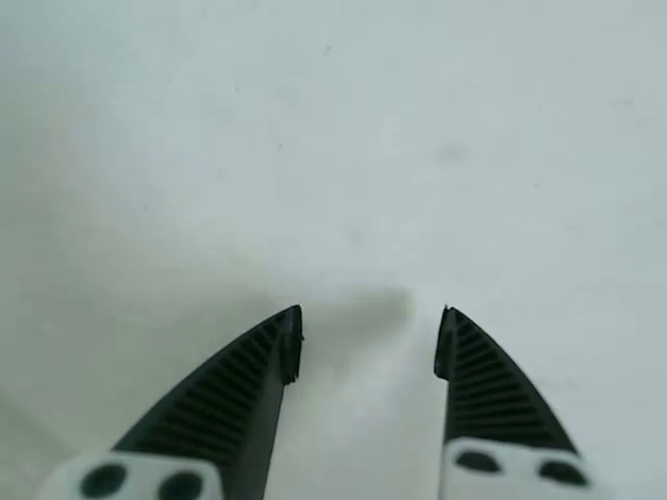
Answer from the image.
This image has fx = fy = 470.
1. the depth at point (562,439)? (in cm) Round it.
8 centimeters
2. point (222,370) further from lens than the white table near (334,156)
no
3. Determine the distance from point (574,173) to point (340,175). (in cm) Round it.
7 centimeters
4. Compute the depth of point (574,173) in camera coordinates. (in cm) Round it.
14 centimeters
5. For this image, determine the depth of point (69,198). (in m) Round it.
0.13 meters
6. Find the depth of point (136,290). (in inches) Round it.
5 inches
